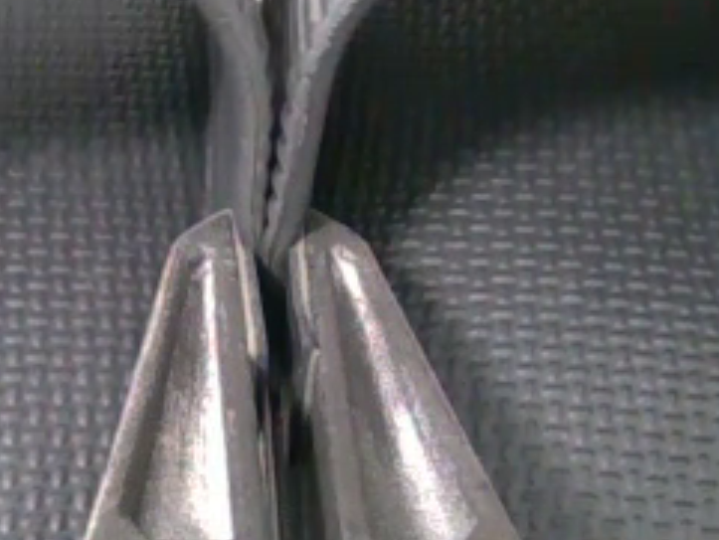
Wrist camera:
The image puts the point at (622, 90) at a depth of 0.153 m.
The point at (67, 505) lies at roughly 0.109 m from the camera.
Measured from the camera, the point at (478, 111) is 0.147 m away.
The point at (553, 70) has a depth from the camera of 0.152 m.
For the point at (1, 270) versus the point at (511, 31), closer to the camera is the point at (1, 270).
The range from the camera to the point at (88, 344) is 0.121 m.
